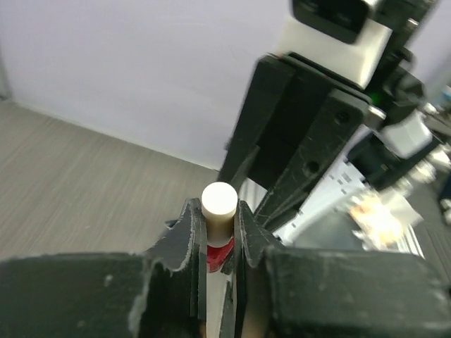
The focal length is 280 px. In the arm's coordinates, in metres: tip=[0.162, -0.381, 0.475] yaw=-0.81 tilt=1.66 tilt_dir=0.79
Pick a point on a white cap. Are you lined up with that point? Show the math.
White cap: at (219, 205)
Where the gripper would land if lowered straight down: below the image
Error right in the image ≈ -0.008 m
Error up in the image ≈ -0.024 m, ignoring height (the point only appears above the landing spot because of the viewpoint)
Image right, in the arm's axes = (cos(yaw), sin(yaw)) = (cos(-0.81), sin(-0.81)) = (0.689, -0.724)
Image up, in the arm's axes = (-sin(yaw), cos(yaw)) = (0.724, 0.689)
Move = error right · image right + error up · image up = -0.008 · (0.689, -0.724) + (-0.024) · (0.724, 0.689) = (-0.023, -0.011) m
New position = tip + move = (0.162, -0.381) + (-0.023, -0.011) = (0.139, -0.392) m
Length of the move = √((-0.023)² + (-0.011)²) = 0.025 m
Lined up (within 0.02 m)? 0.025 ≥ 0.02, so no
